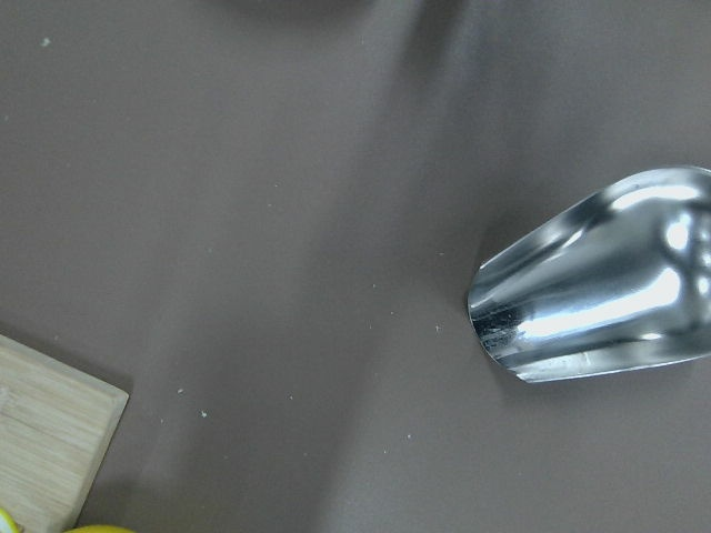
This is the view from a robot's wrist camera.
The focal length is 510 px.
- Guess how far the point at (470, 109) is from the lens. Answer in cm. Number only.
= 30.3
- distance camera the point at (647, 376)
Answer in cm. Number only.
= 28.8
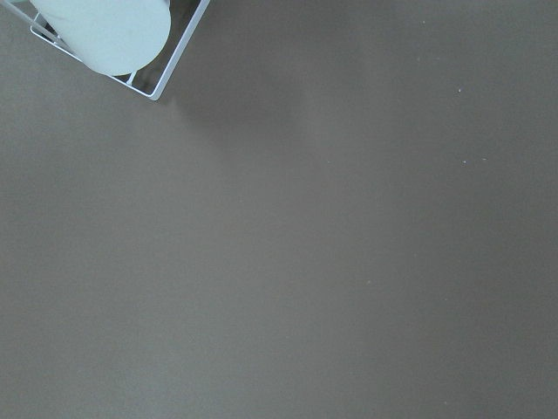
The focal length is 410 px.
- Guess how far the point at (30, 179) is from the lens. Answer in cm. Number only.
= 38.9
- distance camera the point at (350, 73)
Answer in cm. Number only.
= 37.7
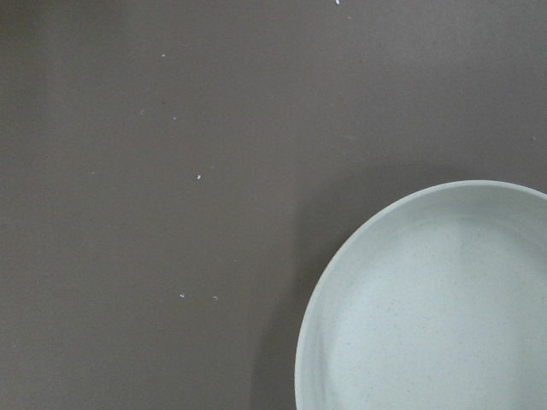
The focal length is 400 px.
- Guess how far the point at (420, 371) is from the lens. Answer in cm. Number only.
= 22.8
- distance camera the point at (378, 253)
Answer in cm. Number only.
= 22.4
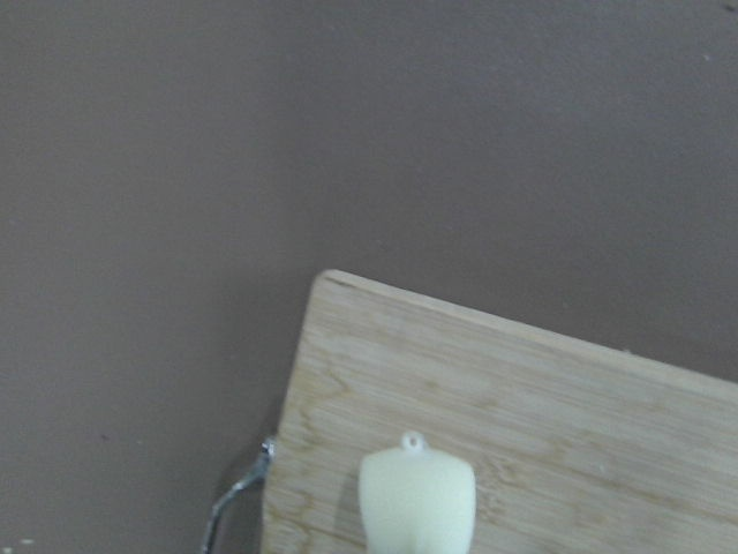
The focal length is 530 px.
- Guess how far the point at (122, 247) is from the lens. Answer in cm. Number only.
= 20.2
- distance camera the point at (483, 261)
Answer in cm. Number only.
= 18.4
